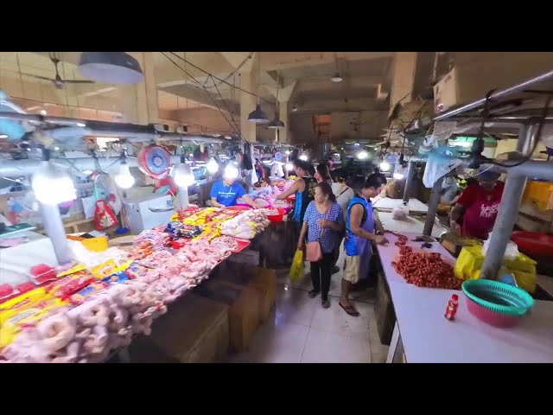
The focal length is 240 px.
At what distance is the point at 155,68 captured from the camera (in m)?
9.52

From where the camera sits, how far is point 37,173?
80.7 inches

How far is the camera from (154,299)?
89.7 inches

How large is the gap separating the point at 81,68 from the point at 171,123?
1877 cm

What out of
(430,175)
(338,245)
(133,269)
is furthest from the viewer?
(338,245)

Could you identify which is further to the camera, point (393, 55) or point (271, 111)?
point (271, 111)

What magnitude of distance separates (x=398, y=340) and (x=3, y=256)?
4.12m

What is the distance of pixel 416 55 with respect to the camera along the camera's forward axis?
19.4ft

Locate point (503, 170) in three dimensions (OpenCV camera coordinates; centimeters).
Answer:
(221, -36, 231)

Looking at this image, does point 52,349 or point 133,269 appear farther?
point 133,269

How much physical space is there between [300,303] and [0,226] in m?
4.30

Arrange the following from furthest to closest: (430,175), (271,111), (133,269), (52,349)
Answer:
(271,111)
(430,175)
(133,269)
(52,349)

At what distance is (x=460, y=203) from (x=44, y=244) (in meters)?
6.34

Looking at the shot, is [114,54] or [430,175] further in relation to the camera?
[430,175]

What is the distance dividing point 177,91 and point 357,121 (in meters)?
11.0

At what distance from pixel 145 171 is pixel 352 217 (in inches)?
124

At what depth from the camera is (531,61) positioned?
160 cm

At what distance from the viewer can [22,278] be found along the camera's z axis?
8.18 ft

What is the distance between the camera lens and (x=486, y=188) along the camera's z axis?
406 cm

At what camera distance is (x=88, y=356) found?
5.66 ft

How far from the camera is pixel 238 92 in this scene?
39.0 ft

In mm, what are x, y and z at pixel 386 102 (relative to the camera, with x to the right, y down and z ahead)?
(6762, -6443, 14547)

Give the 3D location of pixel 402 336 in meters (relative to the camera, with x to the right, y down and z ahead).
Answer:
(1.00, 1.03, 1.89)
